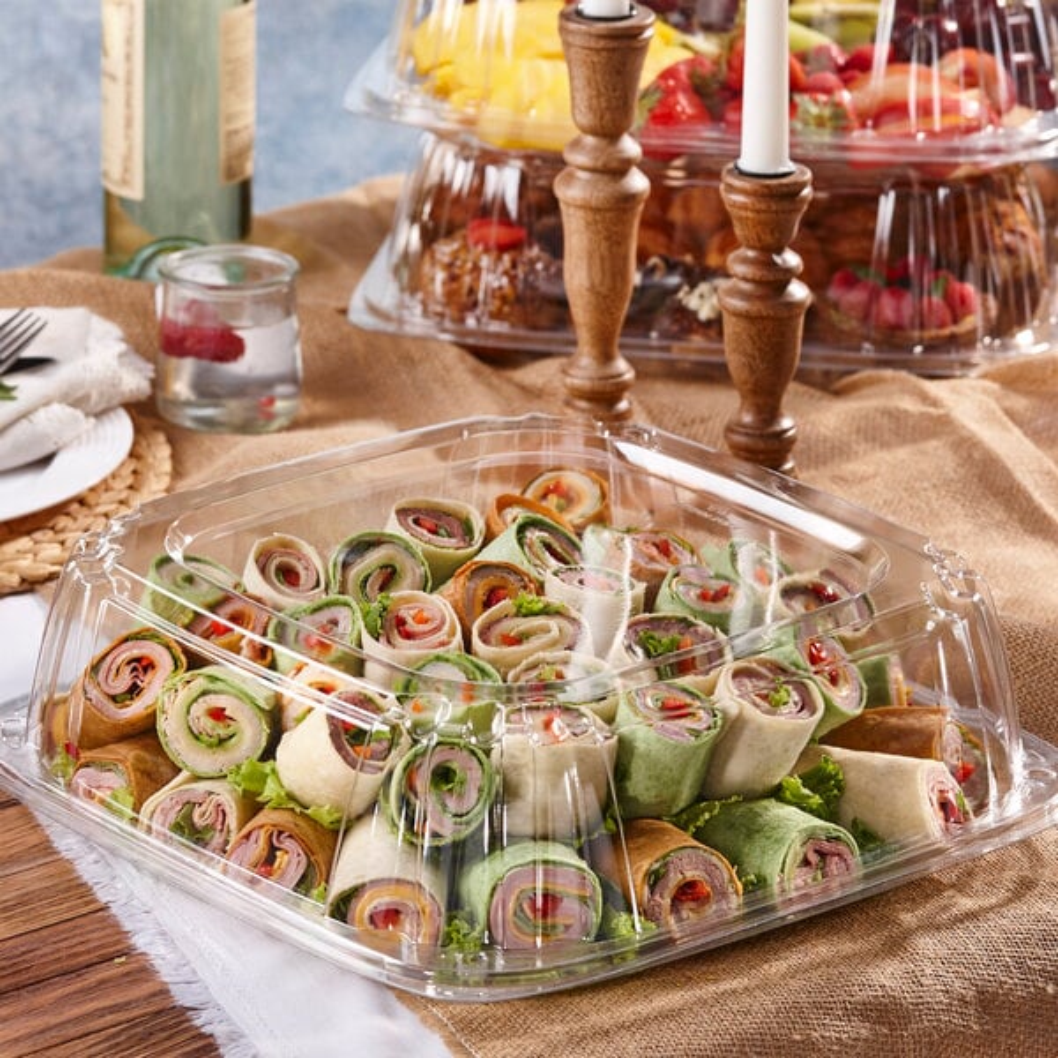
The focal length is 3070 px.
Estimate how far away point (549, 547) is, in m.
1.436
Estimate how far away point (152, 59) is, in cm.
198.6
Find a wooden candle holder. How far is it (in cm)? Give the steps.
Location: (762, 309)
Edge pixels: (762, 464), (766, 178)
Span in the image = sqrt((766 - 762)^2 + (464 - 178)^2) = 286 px
Physical span ≈ 15.0 cm
Depth = focal length * physical span / span in the image = 3070 * 15.0 / 286 = 161.0 cm
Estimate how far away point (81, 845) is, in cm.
138.5
